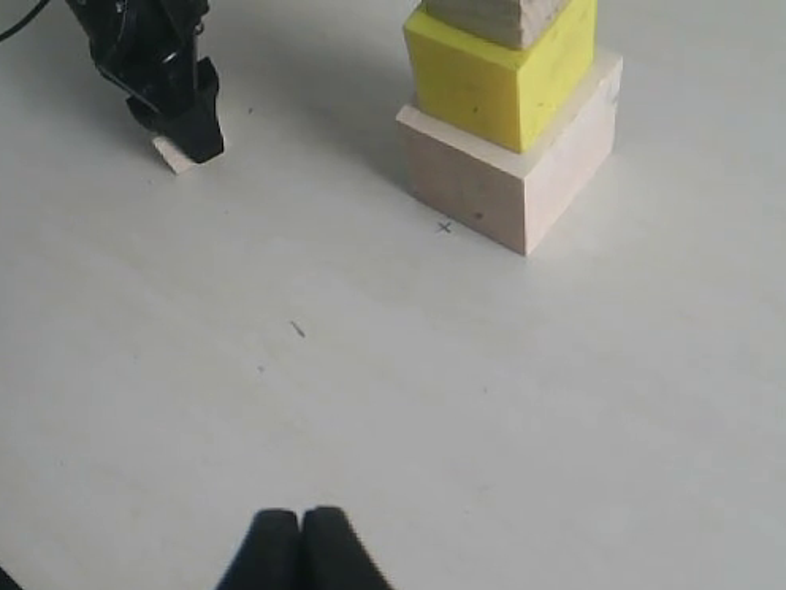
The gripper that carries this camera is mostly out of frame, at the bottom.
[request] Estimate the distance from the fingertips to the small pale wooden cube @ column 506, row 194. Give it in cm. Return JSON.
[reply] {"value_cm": 32.2}
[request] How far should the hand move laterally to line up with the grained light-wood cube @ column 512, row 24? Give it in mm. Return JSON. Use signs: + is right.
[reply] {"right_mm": 91}
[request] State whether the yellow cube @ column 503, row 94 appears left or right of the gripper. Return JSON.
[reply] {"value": "right"}
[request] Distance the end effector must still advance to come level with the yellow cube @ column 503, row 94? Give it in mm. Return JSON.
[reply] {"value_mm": 265}
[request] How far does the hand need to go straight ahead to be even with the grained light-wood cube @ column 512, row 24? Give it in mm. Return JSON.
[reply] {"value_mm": 244}
